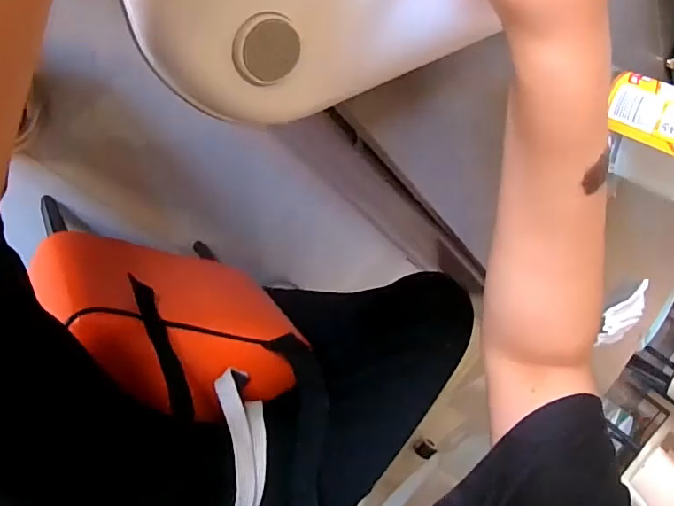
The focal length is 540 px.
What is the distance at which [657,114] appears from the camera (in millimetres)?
267

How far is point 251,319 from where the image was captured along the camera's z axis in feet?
1.732

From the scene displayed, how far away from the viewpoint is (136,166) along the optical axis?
0.651 metres

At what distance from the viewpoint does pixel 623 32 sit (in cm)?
35.1

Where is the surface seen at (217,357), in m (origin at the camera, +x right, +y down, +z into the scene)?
(-0.104, 0.095, 0.471)

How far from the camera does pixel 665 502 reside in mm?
2438

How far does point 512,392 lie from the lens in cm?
28.2

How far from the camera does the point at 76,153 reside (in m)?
0.594

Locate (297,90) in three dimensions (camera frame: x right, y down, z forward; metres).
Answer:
(-0.013, -0.055, 0.177)

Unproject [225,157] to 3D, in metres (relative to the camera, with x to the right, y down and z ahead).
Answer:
(-0.160, -0.136, 0.759)

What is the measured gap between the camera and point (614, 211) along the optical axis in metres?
0.436

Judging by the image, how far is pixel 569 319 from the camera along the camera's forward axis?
9.99 inches
